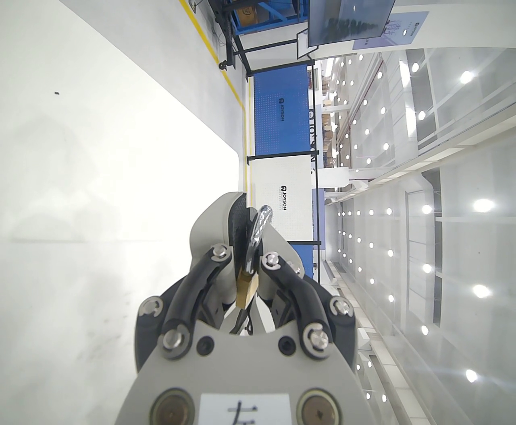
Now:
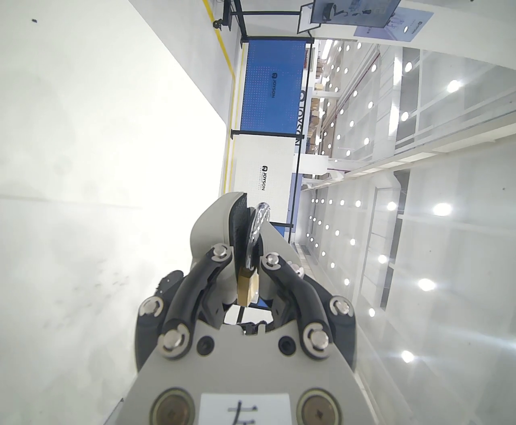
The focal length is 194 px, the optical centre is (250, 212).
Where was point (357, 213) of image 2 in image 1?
[390, 222]
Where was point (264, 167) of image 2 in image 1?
[283, 187]
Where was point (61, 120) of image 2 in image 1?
[87, 173]
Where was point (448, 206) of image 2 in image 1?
[488, 201]
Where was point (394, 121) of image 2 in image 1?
[411, 122]
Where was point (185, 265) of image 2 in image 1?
hidden
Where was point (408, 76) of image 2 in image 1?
[417, 76]
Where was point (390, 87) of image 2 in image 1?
[400, 90]
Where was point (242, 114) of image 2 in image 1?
[255, 140]
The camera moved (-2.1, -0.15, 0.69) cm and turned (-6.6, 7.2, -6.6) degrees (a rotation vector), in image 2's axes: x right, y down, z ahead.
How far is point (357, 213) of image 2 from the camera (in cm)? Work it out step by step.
Same point in image 1: (390, 222)
Lens distortion: small
With the camera's turn undone = (390, 222) rotated by (6.6, -7.2, 6.6) degrees = (355, 213)
Parallax in x = 355 - 357 = -2 px, too small to triangulate
Depth by eye ≈ 515.1 cm
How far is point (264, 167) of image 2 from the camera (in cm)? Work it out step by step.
Same point in image 1: (283, 187)
Lens distortion: small
With the camera's turn undone = (283, 187) rotated by (6.6, -7.2, 6.6) degrees = (263, 167)
Parallax in x = 263 - 264 = -1 px, too small to triangulate
Depth by eye ≈ 305.9 cm
